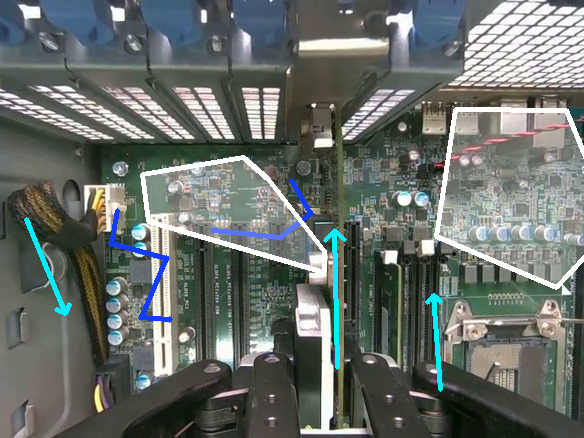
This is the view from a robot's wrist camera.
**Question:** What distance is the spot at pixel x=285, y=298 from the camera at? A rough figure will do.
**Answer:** 204 mm.

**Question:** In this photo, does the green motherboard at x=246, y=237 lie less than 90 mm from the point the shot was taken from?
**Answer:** Nope.

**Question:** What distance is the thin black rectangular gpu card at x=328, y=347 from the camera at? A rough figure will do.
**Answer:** 118 mm.

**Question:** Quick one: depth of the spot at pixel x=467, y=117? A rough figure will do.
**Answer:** 190 mm.

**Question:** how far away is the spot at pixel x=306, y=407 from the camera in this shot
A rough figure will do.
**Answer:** 116 mm.

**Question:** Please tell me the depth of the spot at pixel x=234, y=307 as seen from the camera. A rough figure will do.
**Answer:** 202 mm.

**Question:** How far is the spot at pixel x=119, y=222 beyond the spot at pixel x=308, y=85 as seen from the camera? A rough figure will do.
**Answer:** 81 mm.

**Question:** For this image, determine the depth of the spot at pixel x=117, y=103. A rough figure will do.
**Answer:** 119 mm.

